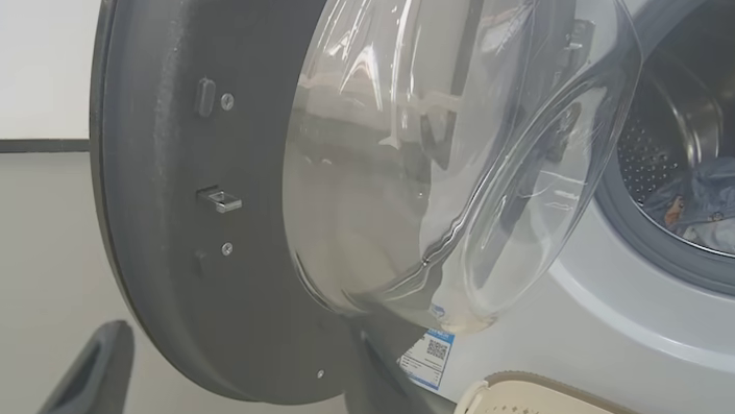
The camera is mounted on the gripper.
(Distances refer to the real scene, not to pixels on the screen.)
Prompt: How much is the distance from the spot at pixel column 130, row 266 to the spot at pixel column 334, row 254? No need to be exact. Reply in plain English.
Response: ~12 cm

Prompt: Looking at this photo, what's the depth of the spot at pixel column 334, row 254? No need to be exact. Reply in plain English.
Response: Depth: 31 cm.

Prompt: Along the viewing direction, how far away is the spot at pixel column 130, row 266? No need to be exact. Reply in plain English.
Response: 23 cm.

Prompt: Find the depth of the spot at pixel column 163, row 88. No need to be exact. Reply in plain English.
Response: About 19 cm.

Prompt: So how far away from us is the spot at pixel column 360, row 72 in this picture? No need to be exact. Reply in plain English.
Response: The spot at pixel column 360, row 72 sits about 26 cm away.

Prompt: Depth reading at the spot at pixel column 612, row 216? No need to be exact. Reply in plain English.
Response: About 58 cm from the camera.

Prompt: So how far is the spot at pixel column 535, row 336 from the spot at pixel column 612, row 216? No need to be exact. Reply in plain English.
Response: They're about 16 cm apart.

